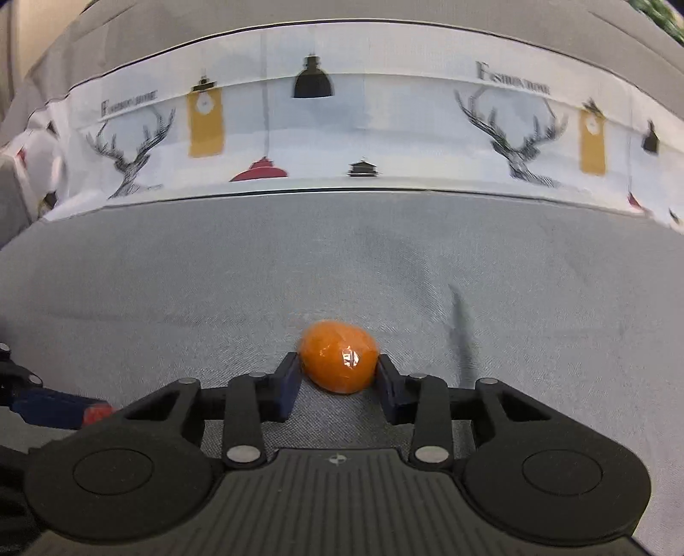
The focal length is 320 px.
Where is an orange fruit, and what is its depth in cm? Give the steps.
Position in the image: (339, 362)
Edge pixels: (329, 391), (344, 322)
Size in pixels = sqrt((344 - 329)^2 + (391 - 322)^2) = 71 px
True size ≈ 3.1 cm
Distance = focal length * true size / size in pixels = 320 * 3.1 / 71 = 14.0 cm
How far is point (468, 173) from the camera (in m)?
0.377
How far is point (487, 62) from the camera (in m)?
0.337
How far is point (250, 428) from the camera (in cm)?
6.6
